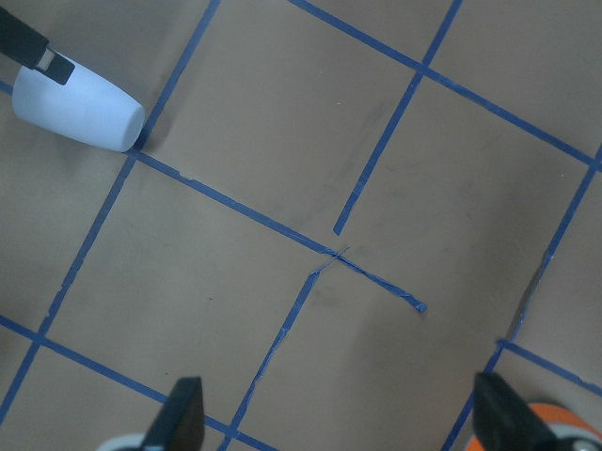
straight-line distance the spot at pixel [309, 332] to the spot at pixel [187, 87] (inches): 12.4
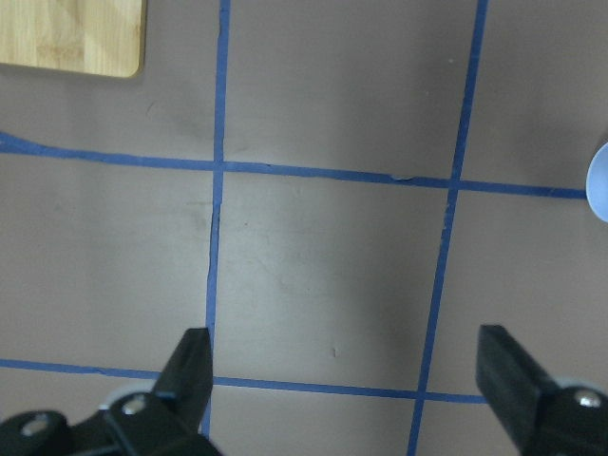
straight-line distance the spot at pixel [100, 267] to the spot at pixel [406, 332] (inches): 13.1
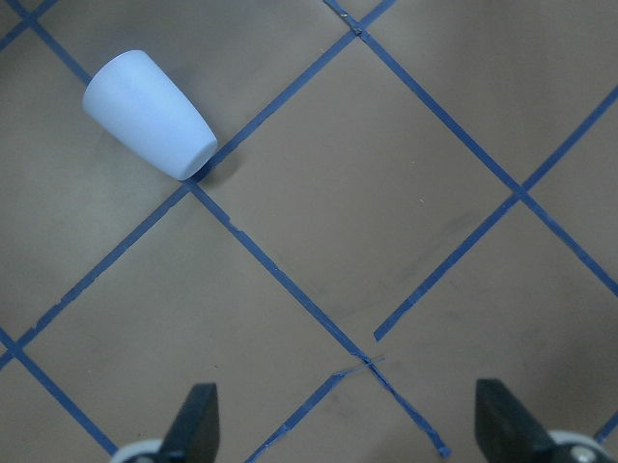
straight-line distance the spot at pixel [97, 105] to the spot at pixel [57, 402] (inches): 11.4
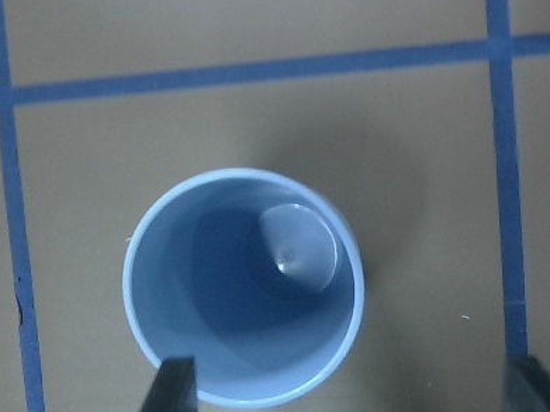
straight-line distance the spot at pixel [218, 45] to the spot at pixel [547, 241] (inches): 6.9
